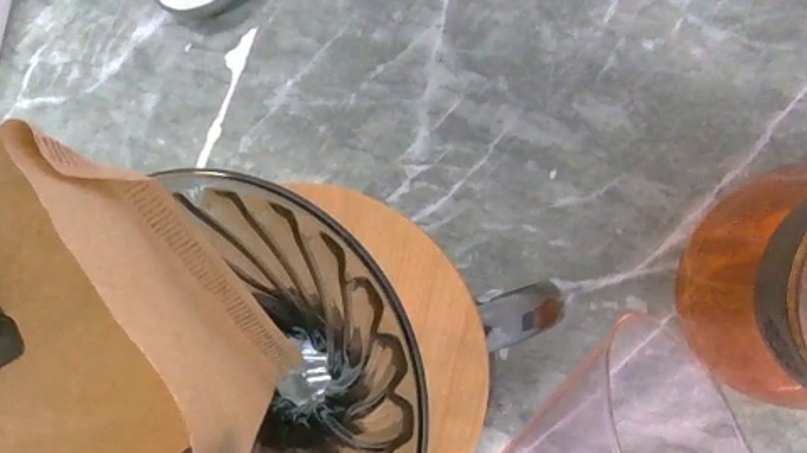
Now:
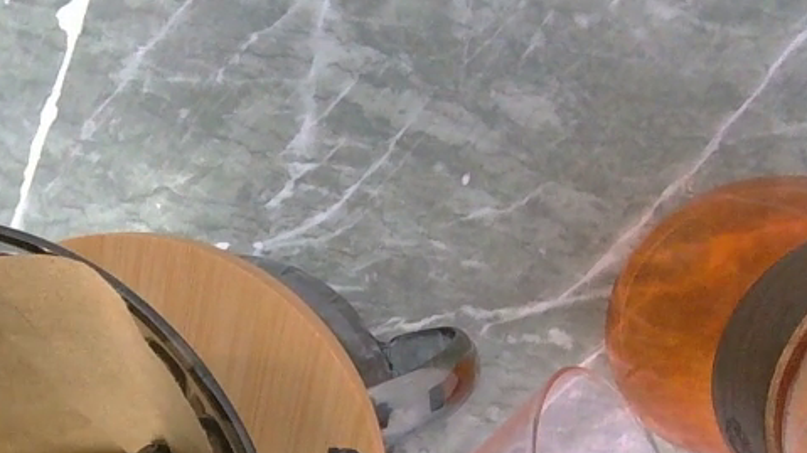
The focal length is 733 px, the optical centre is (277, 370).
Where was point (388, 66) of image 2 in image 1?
[488, 87]
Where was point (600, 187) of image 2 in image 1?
[667, 177]
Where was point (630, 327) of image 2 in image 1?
[698, 293]
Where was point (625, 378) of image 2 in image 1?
[694, 336]
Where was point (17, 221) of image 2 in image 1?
hidden
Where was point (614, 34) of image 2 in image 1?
[675, 54]
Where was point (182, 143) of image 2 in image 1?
[320, 153]
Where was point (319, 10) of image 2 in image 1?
[432, 46]
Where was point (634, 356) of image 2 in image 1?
[701, 317]
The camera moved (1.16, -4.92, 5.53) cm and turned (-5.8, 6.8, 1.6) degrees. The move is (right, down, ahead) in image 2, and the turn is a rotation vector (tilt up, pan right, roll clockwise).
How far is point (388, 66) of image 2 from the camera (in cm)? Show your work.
In image 1: (488, 87)
Lens distortion: small
Corrected for the turn = (488, 87) rotated by (5.8, -6.8, -1.6) degrees = (395, 2)
Disparity in y = 2 - 66 = -64 px
Pixels from centre = 2 - 370 = -368 px
Depth = (focal length × move down - pixels from centre × move ahead) / disparity = (733 × (-4.92) - (-368) × 5.53) / (-64) = (-3606.36 - (-2035.04)) / (-64) = -1571.32 / (-64) = 24.6 cm
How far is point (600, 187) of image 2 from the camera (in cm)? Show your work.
In image 1: (667, 177)
Lens distortion: small
Corrected for the turn = (667, 177) rotated by (5.8, -6.8, -1.6) degrees = (566, 98)
Disparity in y = 98 - 187 = -89 px
Pixels from centre = 98 - 370 = -272 px
Depth = (focal length × move down - pixels from centre × move ahead) / disparity = (733 × (-4.92) - (-272) × 5.53) / (-89) = (-3606.36 - (-1504.16)) / (-89) = -2102.2 / (-89) = 23.6 cm
